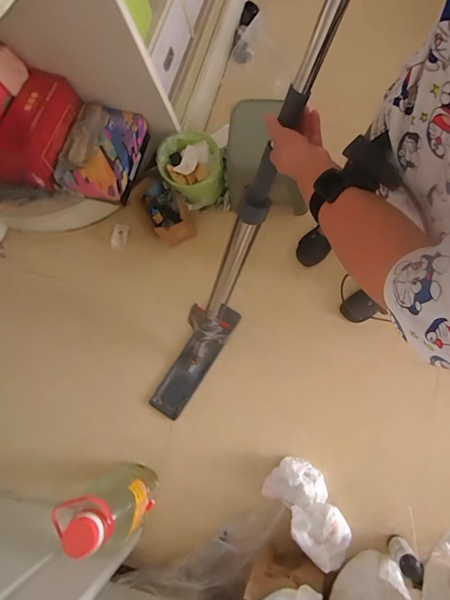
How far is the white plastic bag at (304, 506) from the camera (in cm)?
111.1
